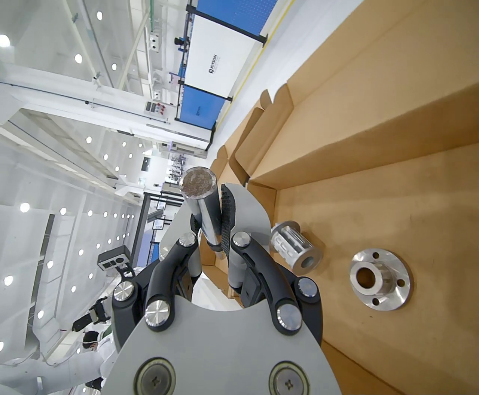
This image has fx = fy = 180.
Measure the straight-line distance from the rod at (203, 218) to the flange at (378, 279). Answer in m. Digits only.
0.160
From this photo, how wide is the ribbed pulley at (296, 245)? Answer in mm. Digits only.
40
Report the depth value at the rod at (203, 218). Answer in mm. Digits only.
101
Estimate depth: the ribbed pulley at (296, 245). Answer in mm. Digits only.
231
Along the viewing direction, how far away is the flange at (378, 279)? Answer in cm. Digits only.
15.0
